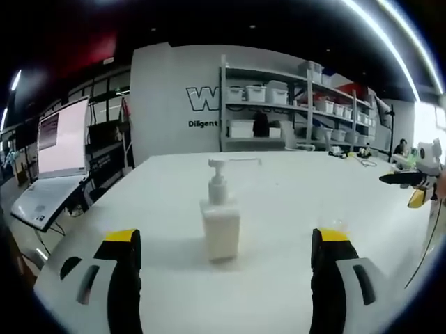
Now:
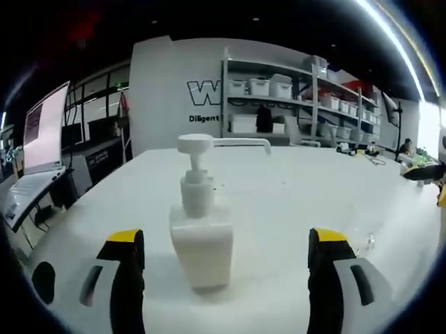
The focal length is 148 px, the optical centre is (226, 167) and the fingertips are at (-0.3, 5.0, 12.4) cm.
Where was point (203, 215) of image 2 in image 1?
[222, 204]
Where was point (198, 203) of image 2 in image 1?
[219, 196]
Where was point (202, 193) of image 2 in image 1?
[221, 190]
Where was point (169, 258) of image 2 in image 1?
[190, 241]
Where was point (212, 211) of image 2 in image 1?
[227, 201]
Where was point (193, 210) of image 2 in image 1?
[215, 200]
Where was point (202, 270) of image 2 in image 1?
[219, 241]
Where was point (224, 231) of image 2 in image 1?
[234, 213]
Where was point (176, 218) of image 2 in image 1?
[205, 205]
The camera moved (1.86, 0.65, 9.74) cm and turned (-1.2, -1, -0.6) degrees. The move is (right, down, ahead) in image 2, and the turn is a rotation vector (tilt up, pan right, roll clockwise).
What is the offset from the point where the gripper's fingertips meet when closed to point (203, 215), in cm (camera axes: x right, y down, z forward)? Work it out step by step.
Same point in image 1: (222, 204)
Lens distortion: small
Corrected for the turn = (222, 204) rotated by (1.2, 1, 0.6) degrees = (224, 201)
Parallax in x = 224 - 203 = 21 px
Pixels from centre = 224 - 226 = -2 px
Depth = (focal length * move right - pixels from centre * move ahead) / parallax = (148 * 1.86 - (-2) * 9.74) / 21 = (275.28 - (-19.48)) / 21 = 294.76 / 21 = 14.0 cm
Right of the camera: about -2.3 cm
Down from the camera: about 4.8 cm
From the fingertips = (right, down, depth) - fingertips = (-2.3, 4.8, 14.0) - (-0.3, 5.0, 12.4) = (-2.0, -0.2, 1.6) cm
Would the fingertips close on that exact spot? no
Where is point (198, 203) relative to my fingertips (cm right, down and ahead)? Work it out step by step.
Same point in image 1: (219, 196)
Lens distortion: small
Corrected for the turn = (219, 196) rotated by (1.2, 1, 0.6) degrees = (221, 193)
Parallax in x = 221 - 198 = 23 px
Pixels from centre = 221 - 226 = -5 px
Depth = (focal length * move right - pixels from centre * move ahead) / parallax = (148 * 1.86 - (-5) * 9.74) / 23 = (275.28 - (-48.7)) / 23 = 323.98 / 23 = 14.1 cm
Right of the camera = (x - centre x) * depth / focal length = (198 - 226) * 14.1 / 148 = -2.7 cm
Down from the camera = (y - centre y) * depth / focal length = (203 - 167) * 14.1 / 148 = 3.4 cm
From the fingertips = (right, down, depth) - fingertips = (-2.7, 3.4, 14.1) - (-0.3, 5.0, 12.4) = (-2.4, -1.6, 1.7) cm
Would the fingertips close on that exact spot? no
